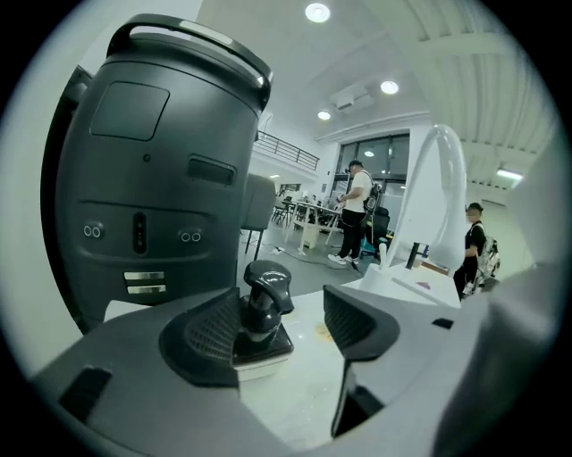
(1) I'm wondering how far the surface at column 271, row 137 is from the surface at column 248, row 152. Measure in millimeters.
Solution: 5383 millimeters
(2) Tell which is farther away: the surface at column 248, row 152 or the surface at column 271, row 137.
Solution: the surface at column 271, row 137
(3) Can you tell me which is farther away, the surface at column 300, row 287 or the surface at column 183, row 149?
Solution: the surface at column 300, row 287
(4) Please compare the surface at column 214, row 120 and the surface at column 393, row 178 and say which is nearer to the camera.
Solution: the surface at column 214, row 120
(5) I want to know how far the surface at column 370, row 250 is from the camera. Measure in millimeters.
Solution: 2471 millimeters
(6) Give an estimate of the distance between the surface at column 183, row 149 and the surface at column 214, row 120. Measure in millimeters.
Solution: 100 millimeters
